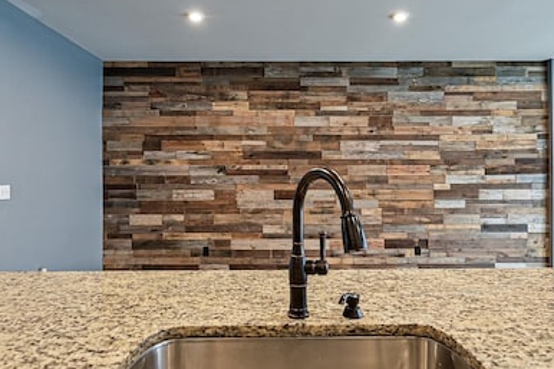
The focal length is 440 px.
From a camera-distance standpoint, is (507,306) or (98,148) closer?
(507,306)

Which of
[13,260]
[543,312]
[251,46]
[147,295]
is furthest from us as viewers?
[251,46]

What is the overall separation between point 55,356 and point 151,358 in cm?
17

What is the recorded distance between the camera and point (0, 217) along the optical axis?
326 cm

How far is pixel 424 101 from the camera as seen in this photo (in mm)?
4871

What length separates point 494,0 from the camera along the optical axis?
3093 mm

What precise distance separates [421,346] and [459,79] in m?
4.60

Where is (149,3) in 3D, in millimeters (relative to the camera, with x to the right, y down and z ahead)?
(-943, -1351, 3247)

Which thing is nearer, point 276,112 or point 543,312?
point 543,312

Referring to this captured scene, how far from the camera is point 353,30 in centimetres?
381

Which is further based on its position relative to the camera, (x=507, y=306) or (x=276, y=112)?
(x=276, y=112)

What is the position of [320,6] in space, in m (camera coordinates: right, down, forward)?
(0.34, -1.36, 3.26)

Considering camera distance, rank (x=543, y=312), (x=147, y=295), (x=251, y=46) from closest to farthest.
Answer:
1. (x=543, y=312)
2. (x=147, y=295)
3. (x=251, y=46)

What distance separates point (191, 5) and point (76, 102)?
183 centimetres

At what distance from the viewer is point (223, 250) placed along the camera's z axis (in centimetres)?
497

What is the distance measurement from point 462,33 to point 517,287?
3.27 metres

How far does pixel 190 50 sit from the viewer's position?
451cm

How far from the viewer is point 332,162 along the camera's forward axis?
16.1 feet

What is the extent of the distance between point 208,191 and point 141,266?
3.70ft

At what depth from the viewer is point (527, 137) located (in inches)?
190

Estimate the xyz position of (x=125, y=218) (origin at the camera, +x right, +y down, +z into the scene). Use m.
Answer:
(-1.70, 0.38, 5.00)

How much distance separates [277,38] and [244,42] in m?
0.35

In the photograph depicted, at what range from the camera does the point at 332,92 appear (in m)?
4.91
